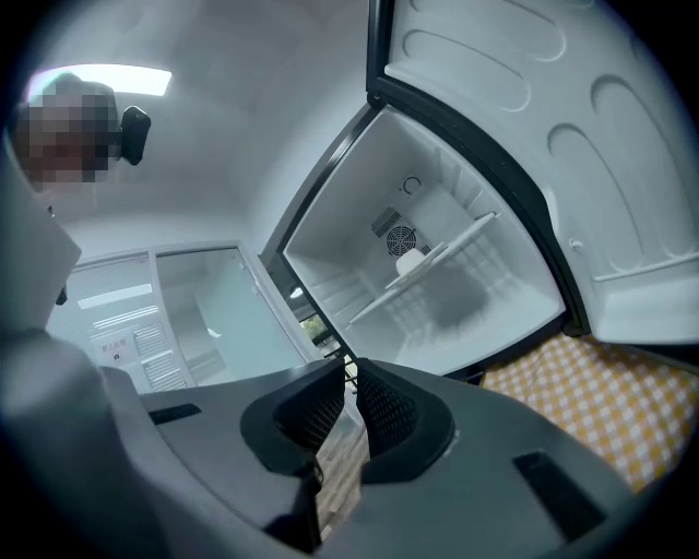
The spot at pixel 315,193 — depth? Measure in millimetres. 296
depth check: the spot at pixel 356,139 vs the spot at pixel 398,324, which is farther spot at pixel 398,324
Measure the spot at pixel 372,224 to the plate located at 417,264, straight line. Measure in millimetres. 231
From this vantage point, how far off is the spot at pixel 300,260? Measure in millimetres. 403
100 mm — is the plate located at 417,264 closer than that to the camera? No
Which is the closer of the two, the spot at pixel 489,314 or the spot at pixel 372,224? spot at pixel 489,314
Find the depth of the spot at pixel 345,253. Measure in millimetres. 533
